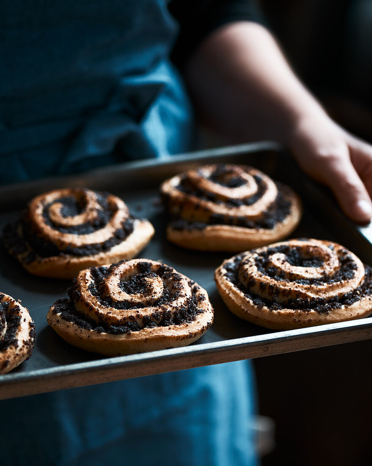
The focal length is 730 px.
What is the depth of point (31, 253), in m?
0.56
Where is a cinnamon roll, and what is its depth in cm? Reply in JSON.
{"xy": [130, 309], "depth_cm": 49.5}
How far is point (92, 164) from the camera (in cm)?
64.9
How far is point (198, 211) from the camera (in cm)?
60.0
